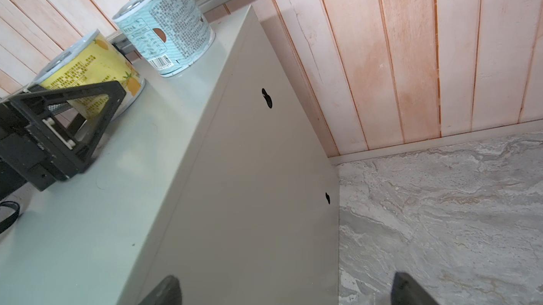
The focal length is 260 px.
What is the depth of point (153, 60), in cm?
25.9
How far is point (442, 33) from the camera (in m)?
0.375
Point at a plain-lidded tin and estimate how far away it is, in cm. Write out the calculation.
Location: (161, 20)
Edge pixels: (137, 50), (196, 4)
Span in the image = sqrt((196 - 137)^2 + (50 - 4)^2) = 75 px
Real span: about 7.1 cm
Depth = focal length * real span / span in the image = 260 * 7.1 / 75 = 24.6 cm
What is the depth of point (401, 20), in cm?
37.1
